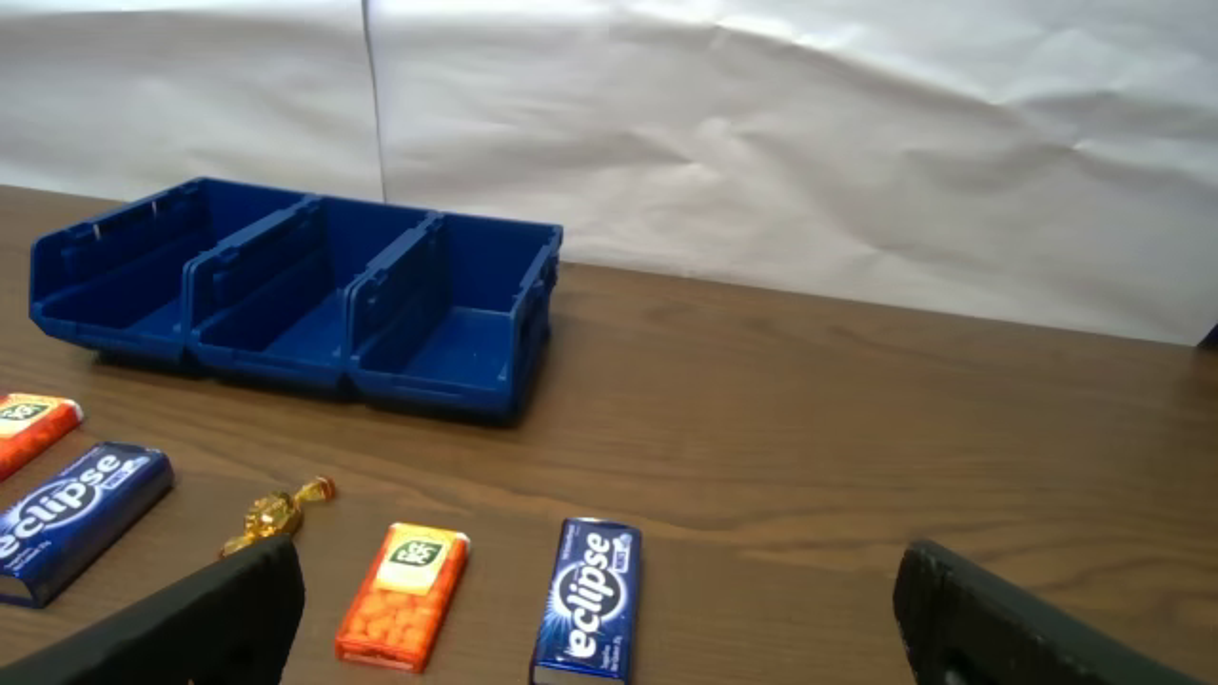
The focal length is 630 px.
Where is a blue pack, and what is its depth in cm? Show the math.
Position in the image: (585, 636)
Opposite edges: (548, 599), (635, 610)
Size in the image = sqrt((635 - 548)^2 + (610 - 599)^2) = 88 px
Actual size ≈ 3.6 cm
Distance from the camera = focal length * actual size / size in the image = 630 * 3.6 / 88 = 25.8 cm
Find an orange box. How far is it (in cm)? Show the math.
Position in the image: (400, 607)
Opposite edges: (364, 581), (444, 612)
Size in the image = sqrt((444 - 364)^2 + (612 - 581)^2) = 86 px
Actual size ≈ 3.8 cm
Distance from the camera = focal length * actual size / size in the image = 630 * 3.8 / 86 = 27.8 cm
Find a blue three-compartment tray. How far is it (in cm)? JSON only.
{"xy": [297, 288], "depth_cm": 46.4}
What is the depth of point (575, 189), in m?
0.587
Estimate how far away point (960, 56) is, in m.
0.495
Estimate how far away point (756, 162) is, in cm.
55.5
